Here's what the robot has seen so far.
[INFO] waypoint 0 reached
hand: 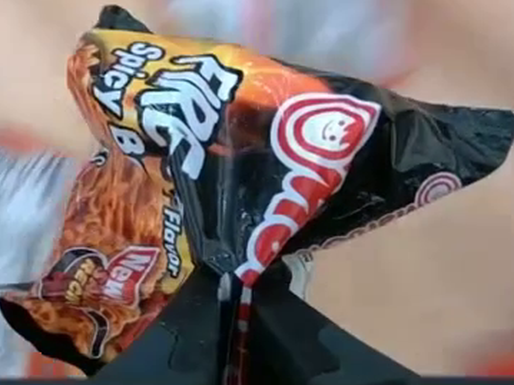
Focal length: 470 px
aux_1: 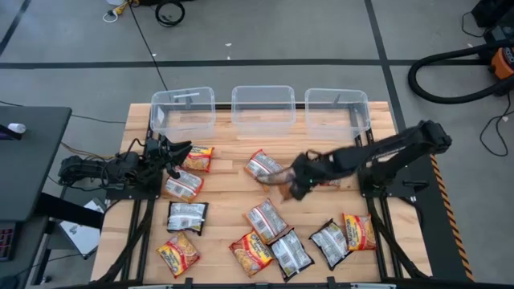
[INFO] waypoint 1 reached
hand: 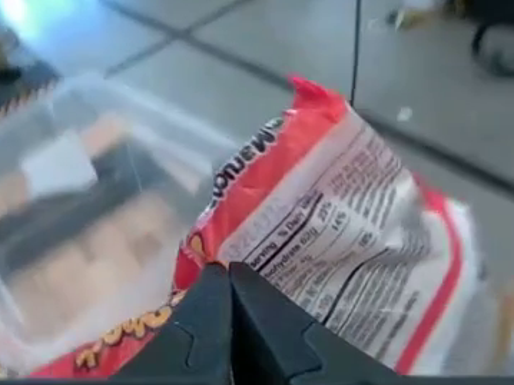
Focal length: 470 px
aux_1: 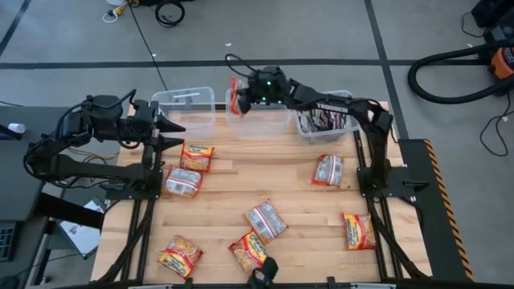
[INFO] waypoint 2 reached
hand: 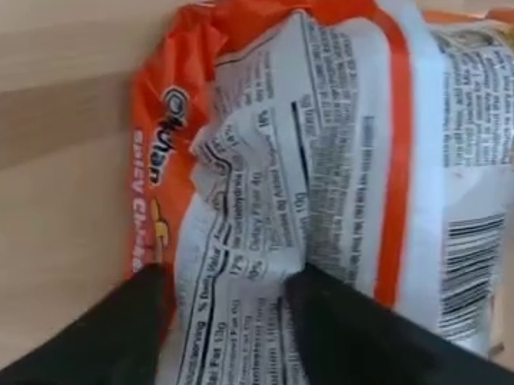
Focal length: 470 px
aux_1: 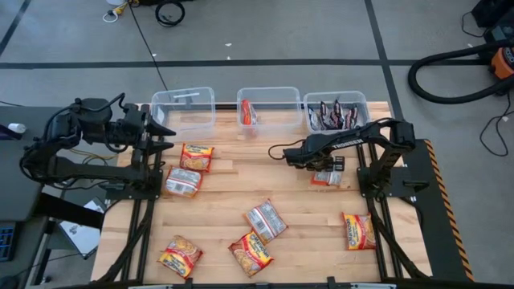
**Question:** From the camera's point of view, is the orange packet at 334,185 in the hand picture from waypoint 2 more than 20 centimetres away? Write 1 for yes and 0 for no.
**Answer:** 0

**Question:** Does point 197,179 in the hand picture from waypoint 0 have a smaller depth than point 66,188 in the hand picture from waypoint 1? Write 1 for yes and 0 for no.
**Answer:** 1

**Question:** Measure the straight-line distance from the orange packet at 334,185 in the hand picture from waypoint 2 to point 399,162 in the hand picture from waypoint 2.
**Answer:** 1.4 centimetres

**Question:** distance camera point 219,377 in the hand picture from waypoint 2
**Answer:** 9.6 centimetres

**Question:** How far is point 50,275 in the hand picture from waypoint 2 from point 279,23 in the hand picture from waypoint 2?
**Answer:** 8.6 centimetres

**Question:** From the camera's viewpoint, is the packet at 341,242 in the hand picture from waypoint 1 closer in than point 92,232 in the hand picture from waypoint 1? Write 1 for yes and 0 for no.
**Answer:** 1

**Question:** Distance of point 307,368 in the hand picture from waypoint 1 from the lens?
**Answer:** 6.2 centimetres

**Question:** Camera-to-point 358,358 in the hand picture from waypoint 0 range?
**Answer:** 6.5 centimetres

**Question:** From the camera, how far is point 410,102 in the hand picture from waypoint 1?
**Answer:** 190.8 centimetres

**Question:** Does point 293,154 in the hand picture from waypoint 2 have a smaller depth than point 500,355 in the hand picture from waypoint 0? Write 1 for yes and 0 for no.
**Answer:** 1

